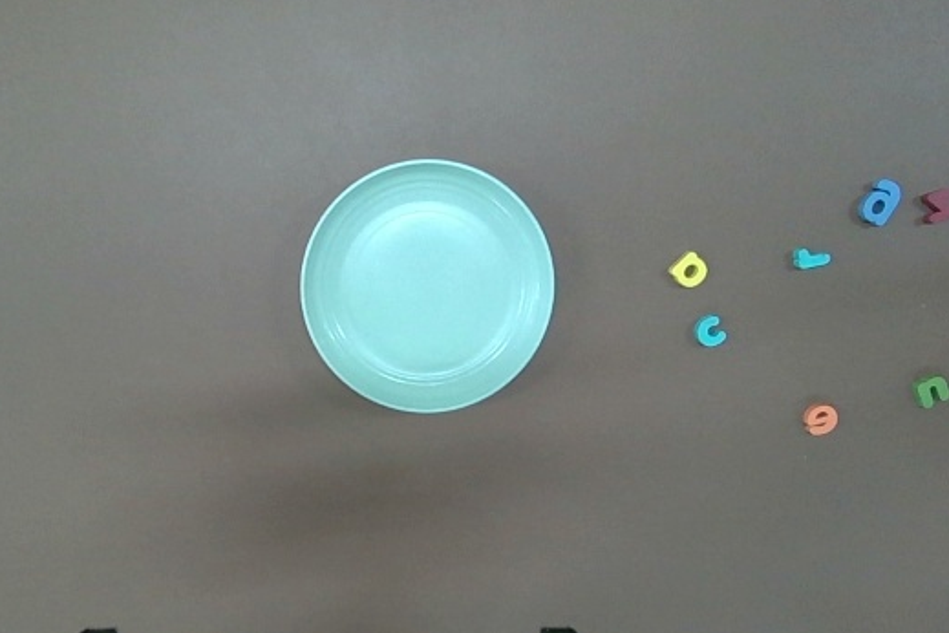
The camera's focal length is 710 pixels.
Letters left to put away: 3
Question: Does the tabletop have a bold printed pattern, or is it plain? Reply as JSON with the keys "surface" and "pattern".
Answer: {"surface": "tabletop", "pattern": "plain"}

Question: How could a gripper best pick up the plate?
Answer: Grip it by the raised rim.

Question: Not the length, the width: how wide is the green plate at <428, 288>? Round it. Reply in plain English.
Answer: Around 20 centimetres, I'd say.

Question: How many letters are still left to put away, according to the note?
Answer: 3 letters

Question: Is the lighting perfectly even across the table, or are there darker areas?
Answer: The lighting is soft but uneven, with a darker shadowed area below the plate.

